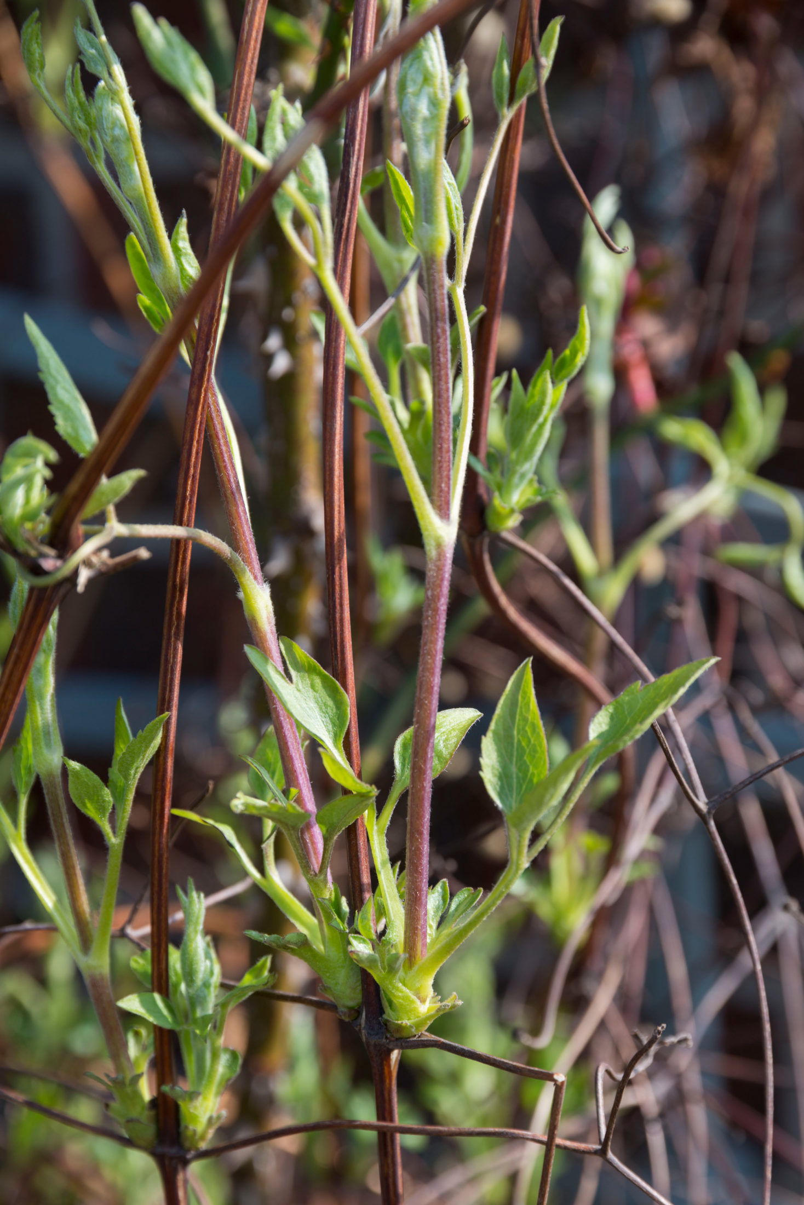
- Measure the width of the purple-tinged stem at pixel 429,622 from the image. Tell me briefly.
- The purple-tinged stem at pixel 429,622: about 0.4 cm.
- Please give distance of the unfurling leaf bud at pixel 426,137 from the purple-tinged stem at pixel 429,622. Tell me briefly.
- About 9.0 cm, straight-line.
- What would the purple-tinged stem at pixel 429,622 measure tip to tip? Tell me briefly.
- around 13.8 cm
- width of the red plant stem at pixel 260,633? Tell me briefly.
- Probably around 0.5 cm.
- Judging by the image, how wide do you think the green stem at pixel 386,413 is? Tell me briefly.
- About 0.3 cm across.
